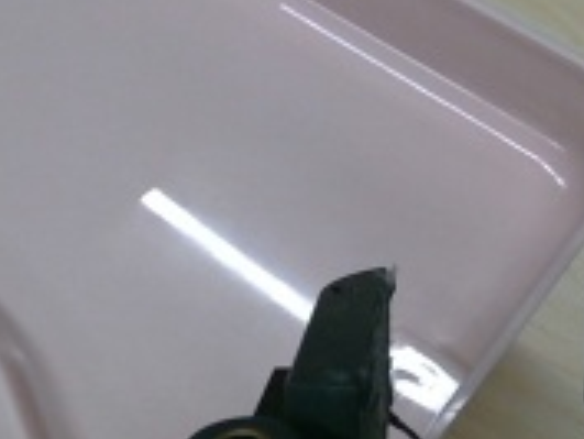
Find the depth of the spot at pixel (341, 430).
2.9 inches
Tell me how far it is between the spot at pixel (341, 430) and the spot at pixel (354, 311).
0.8 inches
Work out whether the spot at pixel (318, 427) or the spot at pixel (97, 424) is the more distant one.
the spot at pixel (97, 424)
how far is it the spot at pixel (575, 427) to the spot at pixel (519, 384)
0.9 inches
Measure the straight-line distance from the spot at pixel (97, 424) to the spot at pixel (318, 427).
5.3 inches
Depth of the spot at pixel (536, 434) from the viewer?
8.5 inches
